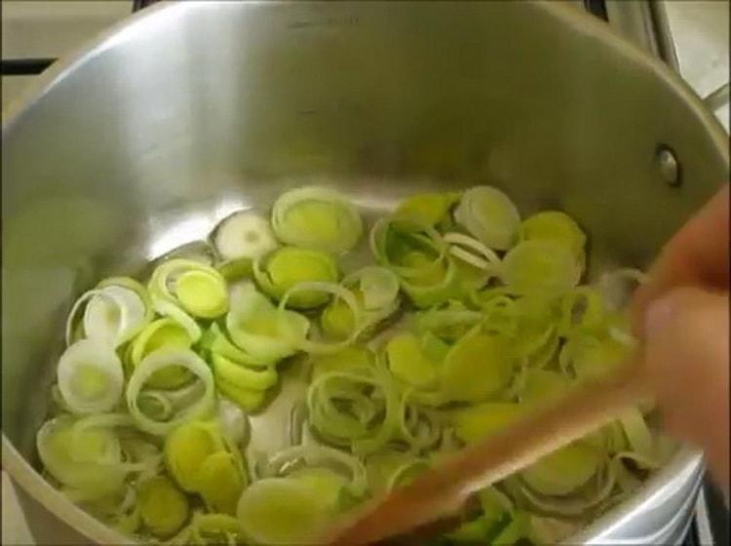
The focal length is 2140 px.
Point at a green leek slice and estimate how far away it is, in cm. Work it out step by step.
Location: (319, 464)
Edge pixels: (271, 457), (365, 475)
Apparent span = √((365 - 271)² + (475 - 457)²) = 96 px
Physical span ≈ 3.3 cm
Distance from the camera = focal length · physical span / apparent span = 2140 · 3.3 / 96 = 73.6 cm
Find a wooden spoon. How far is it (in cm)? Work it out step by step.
Location: (494, 460)
Edge pixels: (330, 545), (640, 378)
Apparent span = √((640 - 330)² + (545 - 378)²) = 352 px
Physical span ≈ 9.8 cm
Distance from the camera = focal length · physical span / apparent span = 2140 · 9.8 / 352 = 59.6 cm
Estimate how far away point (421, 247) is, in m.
0.79
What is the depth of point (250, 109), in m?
0.78
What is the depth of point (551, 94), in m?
0.75
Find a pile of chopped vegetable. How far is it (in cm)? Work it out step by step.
Location: (364, 362)
Edge pixels: (57, 406), (632, 337)
Apparent span = √((632 - 57)² + (406 - 337)²) = 579 px
Physical span ≈ 20.2 cm
Distance from the camera = focal length · physical span / apparent span = 2140 · 20.2 / 579 = 74.7 cm
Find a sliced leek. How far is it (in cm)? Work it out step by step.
Location: (317, 219)
Edge pixels: (272, 210), (362, 229)
Apparent span = √((362 - 272)² + (229 - 210)²) = 92 px
Physical span ≈ 3.4 cm
Distance from the camera = focal length · physical span / apparent span = 2140 · 3.4 / 92 = 79.1 cm
